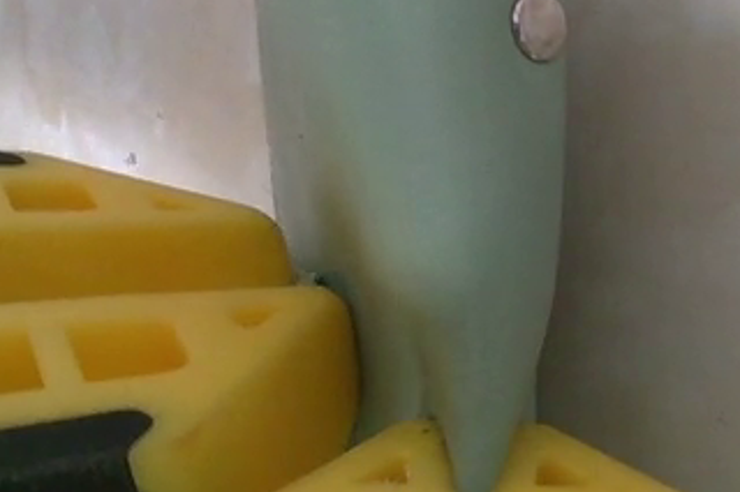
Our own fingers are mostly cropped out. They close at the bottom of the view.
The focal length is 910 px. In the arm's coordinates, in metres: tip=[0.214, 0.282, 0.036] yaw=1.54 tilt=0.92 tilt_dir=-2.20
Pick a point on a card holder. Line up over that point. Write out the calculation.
Card holder: pixel (415, 102)
Where the gripper would land: (478, 477)
Offset right in the image ≈ 0.006 m (measured in the arm's xy plane; from this camera angle, the point appears left of the landing spot)
Offset up in the image ≈ 0.037 m
Image right, in the arm's axes = (cos(yaw), sin(yaw)) = (cos(1.54), sin(1.54)) = (0.031, 1.000)
Image up, in the arm's axes = (-sin(yaw), cos(yaw)) = (-1.000, 0.031)
Move = offset right * image right + offset up * image up = 0.006 * (0.031, 1.000) + 0.037 * (-1.000, 0.031) = (-0.037, 0.007) m
New position = tip + move = (0.214, 0.282) + (-0.037, 0.007) = (0.177, 0.289) m
Distance to move = sqrt((-0.037)^2 + 0.007^2) = 0.038 m
Lined up before the move (within 0.02 m)? 0.038 >= 0.02, so no
